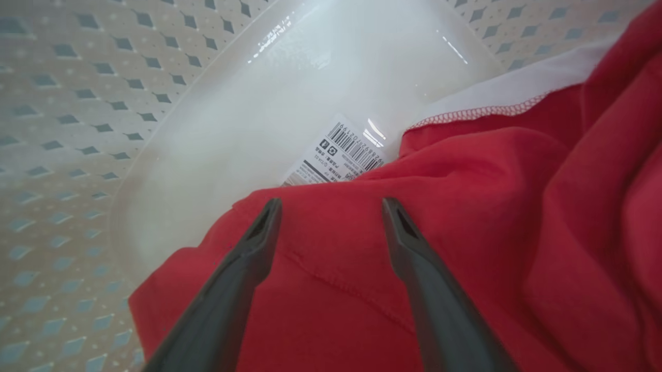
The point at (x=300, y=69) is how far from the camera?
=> 16 cm
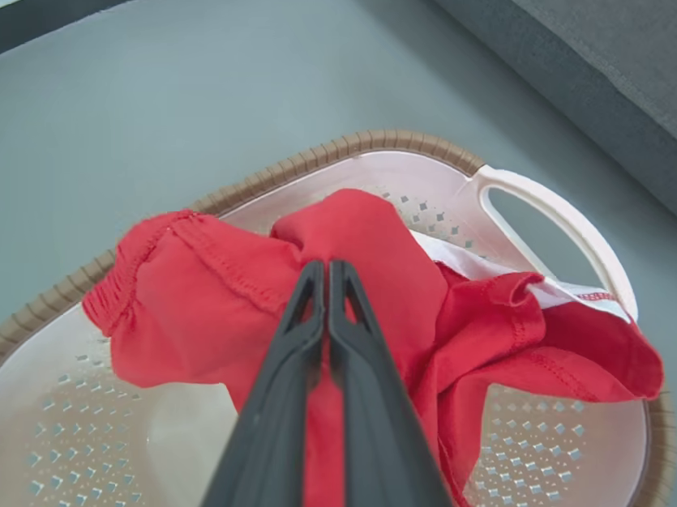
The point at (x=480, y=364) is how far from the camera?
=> 20 cm
